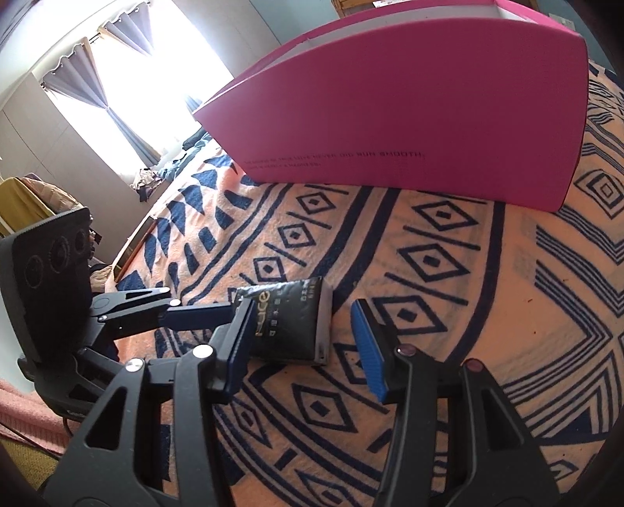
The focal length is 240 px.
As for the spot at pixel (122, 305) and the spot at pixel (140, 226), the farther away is the spot at pixel (140, 226).
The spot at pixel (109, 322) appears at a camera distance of 12.3 cm.
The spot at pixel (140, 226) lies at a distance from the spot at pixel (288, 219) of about 43.2 cm.
